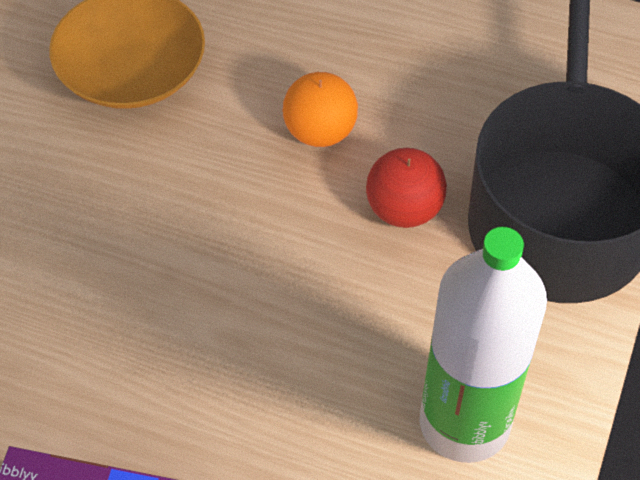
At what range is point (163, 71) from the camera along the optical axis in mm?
1525

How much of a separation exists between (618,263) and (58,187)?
59.2cm

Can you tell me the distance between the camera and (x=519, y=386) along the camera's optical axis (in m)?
1.170

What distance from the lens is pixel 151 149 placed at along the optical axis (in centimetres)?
146.9

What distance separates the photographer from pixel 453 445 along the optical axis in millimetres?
1243

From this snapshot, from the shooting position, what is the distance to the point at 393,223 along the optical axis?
1383 mm

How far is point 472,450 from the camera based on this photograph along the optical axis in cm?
124.4

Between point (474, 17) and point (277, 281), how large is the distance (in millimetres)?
429

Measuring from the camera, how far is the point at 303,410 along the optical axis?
1.297 metres

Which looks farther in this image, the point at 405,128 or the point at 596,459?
the point at 405,128

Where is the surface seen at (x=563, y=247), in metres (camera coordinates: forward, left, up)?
(1.277, -0.232, -0.007)

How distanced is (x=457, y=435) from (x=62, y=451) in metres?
0.373

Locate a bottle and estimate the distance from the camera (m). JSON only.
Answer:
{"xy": [481, 349], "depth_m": 1.085}

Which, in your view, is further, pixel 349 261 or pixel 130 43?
pixel 130 43

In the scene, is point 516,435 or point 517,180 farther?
point 517,180

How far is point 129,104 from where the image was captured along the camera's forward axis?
1448 mm

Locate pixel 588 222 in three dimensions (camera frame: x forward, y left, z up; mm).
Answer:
(1414, -283, 18)

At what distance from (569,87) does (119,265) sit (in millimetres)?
498
